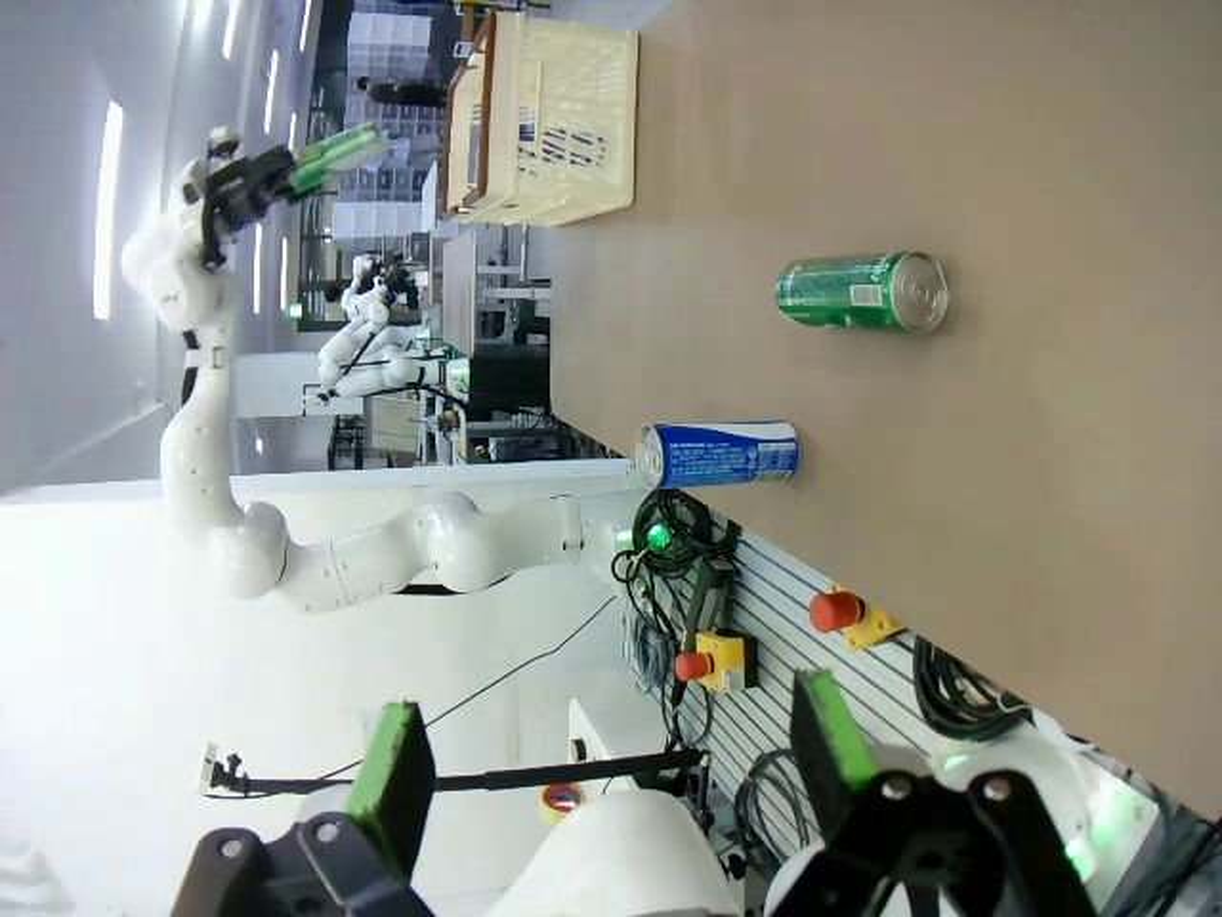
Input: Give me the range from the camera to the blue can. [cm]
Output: 54.4 cm
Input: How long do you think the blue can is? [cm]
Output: 13.8 cm
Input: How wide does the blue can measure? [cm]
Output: 4.9 cm
